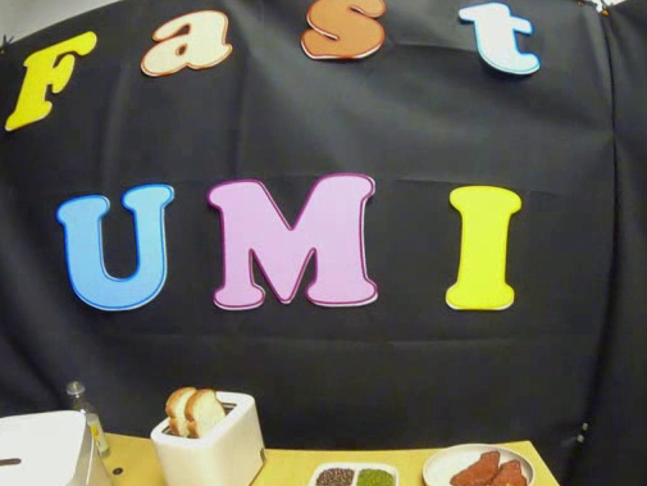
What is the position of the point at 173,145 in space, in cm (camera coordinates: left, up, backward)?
(35.4, 26.9, -90.1)

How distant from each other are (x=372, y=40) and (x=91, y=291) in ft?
3.106

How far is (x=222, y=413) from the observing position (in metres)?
0.635

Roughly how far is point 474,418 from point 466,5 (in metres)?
1.192

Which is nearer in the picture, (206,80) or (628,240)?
(628,240)

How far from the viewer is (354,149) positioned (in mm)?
861

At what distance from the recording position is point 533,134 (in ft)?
2.725

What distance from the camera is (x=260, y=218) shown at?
34.30 inches

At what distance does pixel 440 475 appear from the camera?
579 millimetres

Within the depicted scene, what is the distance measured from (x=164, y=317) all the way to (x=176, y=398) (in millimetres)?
330

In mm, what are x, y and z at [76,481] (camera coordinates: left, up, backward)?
(333, -309, -363)

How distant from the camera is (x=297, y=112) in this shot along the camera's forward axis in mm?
873

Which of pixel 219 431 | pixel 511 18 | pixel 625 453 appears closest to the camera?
pixel 219 431

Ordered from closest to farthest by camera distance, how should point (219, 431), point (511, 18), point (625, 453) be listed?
point (219, 431) < point (625, 453) < point (511, 18)

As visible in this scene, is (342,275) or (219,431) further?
(342,275)

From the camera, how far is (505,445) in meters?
0.645

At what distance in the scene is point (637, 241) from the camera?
0.737m

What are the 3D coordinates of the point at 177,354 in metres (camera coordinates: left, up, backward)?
(0.348, -0.277, -0.881)

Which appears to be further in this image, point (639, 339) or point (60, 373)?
point (60, 373)

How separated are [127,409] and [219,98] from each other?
34.68 inches

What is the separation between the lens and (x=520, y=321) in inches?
32.08

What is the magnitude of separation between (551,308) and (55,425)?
1.058 metres

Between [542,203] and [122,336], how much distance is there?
1.038m
